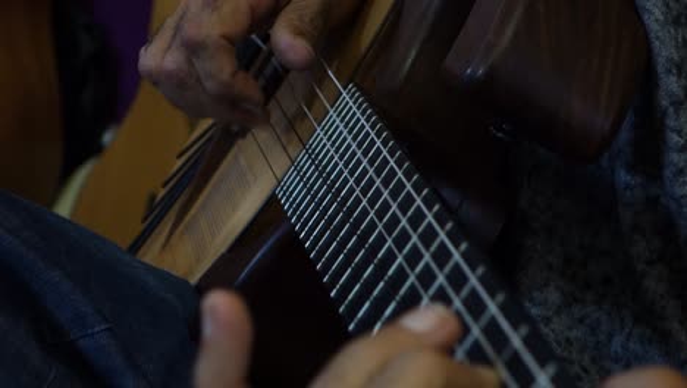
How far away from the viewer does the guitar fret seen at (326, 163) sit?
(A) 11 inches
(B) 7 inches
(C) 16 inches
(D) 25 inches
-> (D) 25 inches
